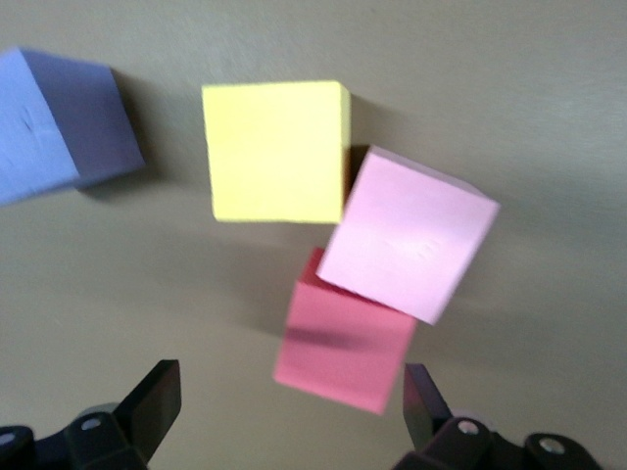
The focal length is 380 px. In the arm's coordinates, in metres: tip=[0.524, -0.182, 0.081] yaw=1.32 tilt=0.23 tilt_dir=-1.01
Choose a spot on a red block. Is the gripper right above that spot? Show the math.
Red block: at (343, 344)
Where the gripper would land: (305, 346)
Error right in the picture ≈ 0.020 m
Error up in the picture ≈ 0.003 m
Picture right, in the arm's axes = (cos(yaw), sin(yaw)) = (cos(1.32), sin(1.32)) = (0.248, 0.969)
Picture up, in the arm's axes = (-sin(yaw), cos(yaw)) = (-0.969, 0.248)
Move = error right * picture right + error up * picture up = 0.020 * (0.248, 0.969) + 0.003 * (-0.969, 0.248) = (0.002, 0.020) m
Target = tip + move = (0.524, -0.182) + (0.002, 0.020) = (0.526, -0.162) m
Length of the move = sqrt(0.002^2 + 0.020^2) = 0.02010 m
Lined up (within 0.02 m)? 0.02010 >= 0.02, so no
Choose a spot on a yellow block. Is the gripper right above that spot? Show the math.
Yellow block: at (278, 152)
Where the gripper would land: (305, 346)
Error right in the picture ≈ -0.007 m
Error up in the picture ≈ 0.097 m
Picture right, in the arm's axes = (cos(yaw), sin(yaw)) = (cos(1.32), sin(1.32)) = (0.248, 0.969)
Picture up, in the arm's axes = (-sin(yaw), cos(yaw)) = (-0.969, 0.248)
Move = error right * picture right + error up * picture up = -0.007 * (0.248, 0.969) + 0.097 * (-0.969, 0.248) = (-0.096, 0.017) m
Target = tip + move = (0.524, -0.182) + (-0.096, 0.017) = (0.428, -0.165) m
Length of the move = sqrt((-0.096)^2 + 0.017^2) = 0.097 m
Lined up (within 0.02 m)? 0.097 >= 0.02, so no
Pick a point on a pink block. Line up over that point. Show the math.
Pink block: at (409, 235)
Where the gripper would land: (305, 346)
Error right in the picture ≈ 0.050 m
Error up in the picture ≈ 0.059 m
Picture right, in the arm's axes = (cos(yaw), sin(yaw)) = (cos(1.32), sin(1.32)) = (0.248, 0.969)
Picture up, in the arm's axes = (-sin(yaw), cos(yaw)) = (-0.969, 0.248)
Move = error right * picture right + error up * picture up = 0.050 * (0.248, 0.969) + 0.059 * (-0.969, 0.248) = (-0.045, 0.063) m
Target = tip + move = (0.524, -0.182) + (-0.045, 0.063) = (0.479, -0.119) m
Length of the move = sqrt((-0.045)^2 + 0.063^2) = 0.077 m
Lined up to begin with (within 0.02 m)? 0.077 >= 0.02, so no
